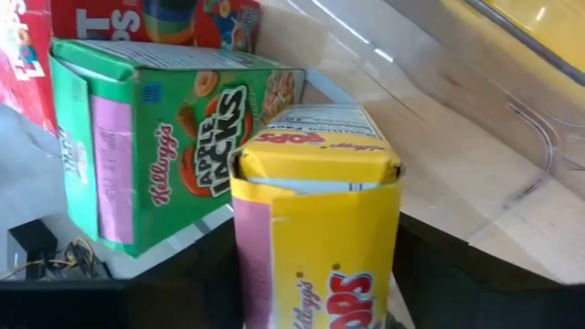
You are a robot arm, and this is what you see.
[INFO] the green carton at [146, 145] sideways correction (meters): left: 0.058
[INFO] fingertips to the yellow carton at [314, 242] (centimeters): 4.3
